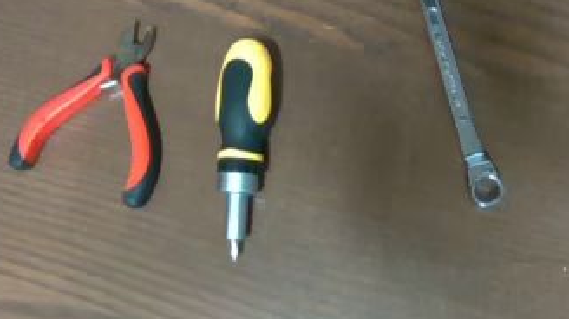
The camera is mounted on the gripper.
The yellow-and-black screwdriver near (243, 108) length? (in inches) About 4.3 inches, I think.
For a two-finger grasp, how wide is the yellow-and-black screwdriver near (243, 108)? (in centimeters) It measures about 2.4 centimeters.
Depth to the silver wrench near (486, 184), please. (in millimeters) It's roughly 316 millimeters from the lens.
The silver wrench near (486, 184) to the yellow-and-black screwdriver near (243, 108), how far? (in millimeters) Just about 139 millimeters.
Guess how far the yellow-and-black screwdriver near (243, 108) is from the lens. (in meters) Roughly 0.300 meters.
